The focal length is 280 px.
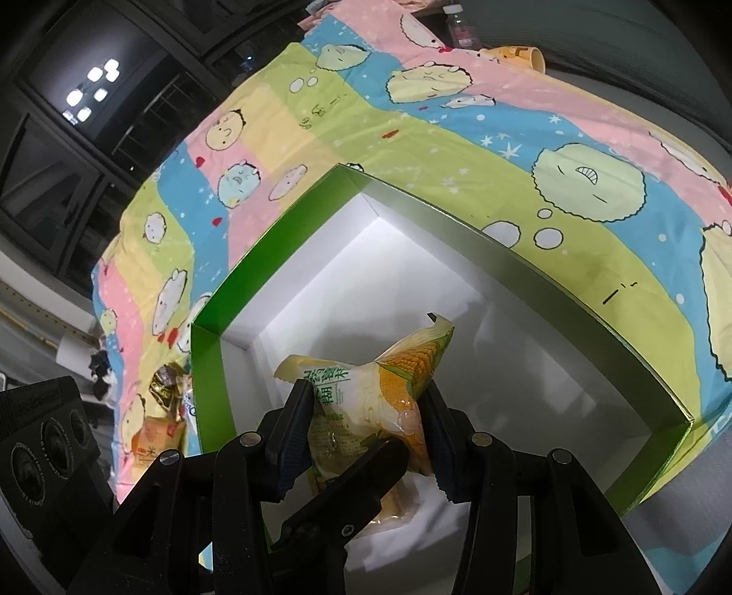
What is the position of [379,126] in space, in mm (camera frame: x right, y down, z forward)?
(24, -287, 363)

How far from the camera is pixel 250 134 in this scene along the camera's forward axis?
18.23 inches

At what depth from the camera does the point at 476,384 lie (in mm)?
145

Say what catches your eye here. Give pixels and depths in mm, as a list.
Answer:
- patterned bedsheet (457,119): 280 mm
- corn packet (389,403): 91 mm
- green box (503,256): 100 mm

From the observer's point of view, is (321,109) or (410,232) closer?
(410,232)

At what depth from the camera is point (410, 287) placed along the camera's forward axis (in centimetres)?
20.1

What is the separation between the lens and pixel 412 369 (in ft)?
0.317

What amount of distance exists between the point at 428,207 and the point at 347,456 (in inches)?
4.72

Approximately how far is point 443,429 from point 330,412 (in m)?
0.045

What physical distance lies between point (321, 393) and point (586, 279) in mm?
170

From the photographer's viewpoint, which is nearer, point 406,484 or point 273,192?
point 406,484

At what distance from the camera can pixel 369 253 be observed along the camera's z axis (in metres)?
0.237

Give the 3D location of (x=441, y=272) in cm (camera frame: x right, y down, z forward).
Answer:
(5.4, -2.9, 19.1)

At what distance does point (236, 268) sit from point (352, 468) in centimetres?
19.3

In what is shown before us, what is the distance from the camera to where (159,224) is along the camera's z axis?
0.508 metres

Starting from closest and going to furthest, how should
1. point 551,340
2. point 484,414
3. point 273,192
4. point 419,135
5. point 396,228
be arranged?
point 551,340, point 484,414, point 396,228, point 419,135, point 273,192

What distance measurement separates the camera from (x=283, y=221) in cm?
21.6

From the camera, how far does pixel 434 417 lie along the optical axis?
0.088 meters
